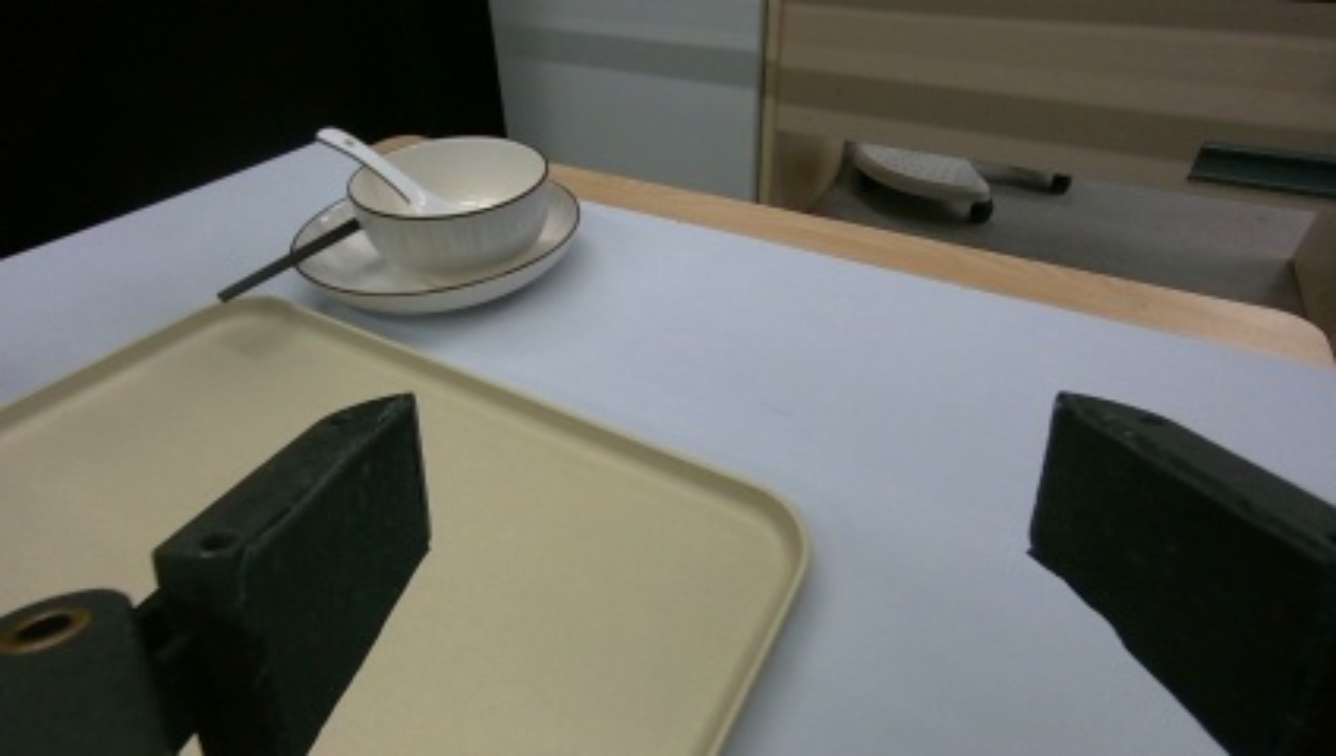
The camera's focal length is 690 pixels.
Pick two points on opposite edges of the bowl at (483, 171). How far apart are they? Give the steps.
True span ≈ 10.3 cm
Opposite edges: (357, 217), (548, 196)
Span in pixels = √((548 - 357)² + (217 - 196)²) = 192 px
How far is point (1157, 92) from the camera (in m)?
1.12
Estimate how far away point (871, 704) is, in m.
0.22
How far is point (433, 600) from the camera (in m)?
0.25
